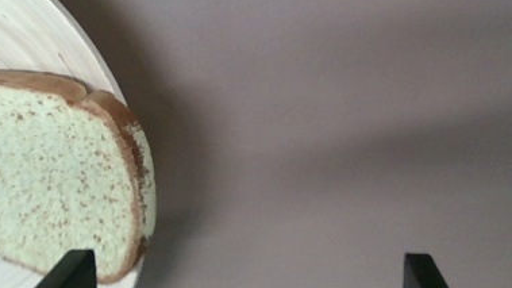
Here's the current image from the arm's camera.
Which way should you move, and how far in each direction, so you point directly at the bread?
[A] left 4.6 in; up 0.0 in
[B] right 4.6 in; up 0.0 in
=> [A] left 4.6 in; up 0.0 in
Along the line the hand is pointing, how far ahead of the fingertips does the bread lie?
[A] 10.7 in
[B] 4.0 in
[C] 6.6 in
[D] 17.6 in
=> [B] 4.0 in
